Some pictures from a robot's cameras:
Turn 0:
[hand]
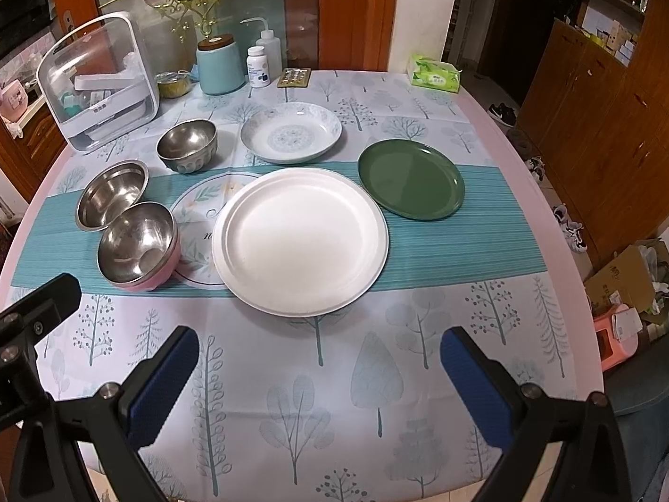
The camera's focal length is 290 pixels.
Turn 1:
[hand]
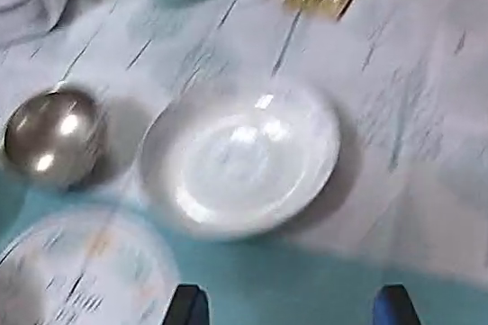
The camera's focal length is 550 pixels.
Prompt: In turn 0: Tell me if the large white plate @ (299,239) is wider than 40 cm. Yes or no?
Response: no

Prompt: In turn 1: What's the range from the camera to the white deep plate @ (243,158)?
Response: 50.0 cm

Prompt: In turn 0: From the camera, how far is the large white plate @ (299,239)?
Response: 38.3 cm

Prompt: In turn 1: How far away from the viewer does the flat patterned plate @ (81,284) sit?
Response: 44.3 cm

